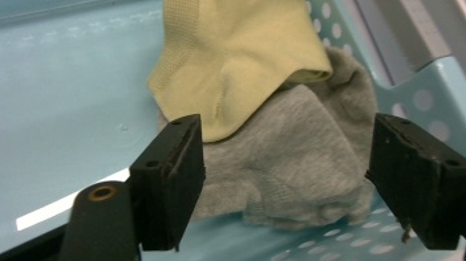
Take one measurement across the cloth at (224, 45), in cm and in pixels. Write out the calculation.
Real span: about 9.3 cm
Edge pixels: (155, 68), (309, 18)
Span in the image = sqrt((309 - 155)^2 + (68 - 18)^2) = 162 px
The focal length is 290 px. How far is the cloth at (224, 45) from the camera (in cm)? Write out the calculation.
Depth = focal length * real span / span in the image = 290 * 9.3 / 162 = 16.6 cm
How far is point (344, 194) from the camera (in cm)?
13.6
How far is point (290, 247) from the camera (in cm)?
15.4
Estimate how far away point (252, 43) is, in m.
0.157
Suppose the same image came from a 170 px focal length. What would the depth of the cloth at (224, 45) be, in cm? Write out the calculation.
Depth = focal length * real span / span in the image = 170 * 9.3 / 162 = 9.8 cm
